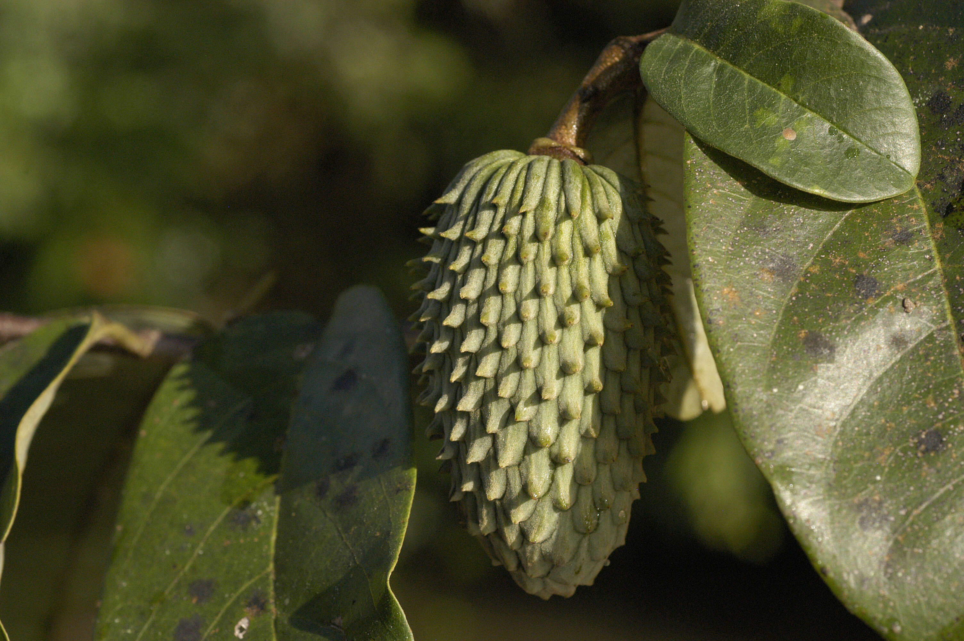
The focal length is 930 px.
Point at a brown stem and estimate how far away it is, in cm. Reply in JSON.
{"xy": [595, 96], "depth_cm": 15.2}
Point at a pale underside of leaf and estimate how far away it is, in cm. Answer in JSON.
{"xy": [662, 183], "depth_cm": 17.5}
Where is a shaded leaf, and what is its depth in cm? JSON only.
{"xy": [244, 488], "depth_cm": 16.2}
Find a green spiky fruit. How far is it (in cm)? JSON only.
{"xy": [545, 359], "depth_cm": 13.7}
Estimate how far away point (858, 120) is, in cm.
12.3
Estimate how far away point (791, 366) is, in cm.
12.1
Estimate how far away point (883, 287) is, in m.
0.123
